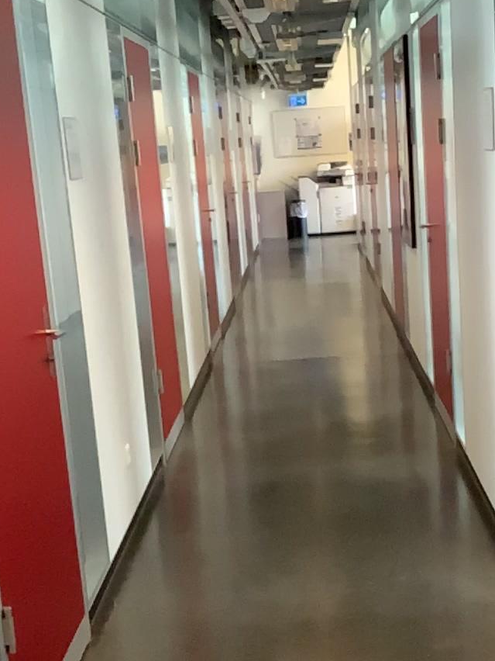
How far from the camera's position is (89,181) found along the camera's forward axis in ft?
15.2

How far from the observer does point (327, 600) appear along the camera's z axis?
4281mm

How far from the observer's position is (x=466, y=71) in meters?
4.59

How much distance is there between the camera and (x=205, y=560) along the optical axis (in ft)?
15.8

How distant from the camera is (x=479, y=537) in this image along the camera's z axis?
4.81m

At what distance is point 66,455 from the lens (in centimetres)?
405

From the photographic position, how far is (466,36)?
14.9ft

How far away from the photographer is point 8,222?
11.5 feet
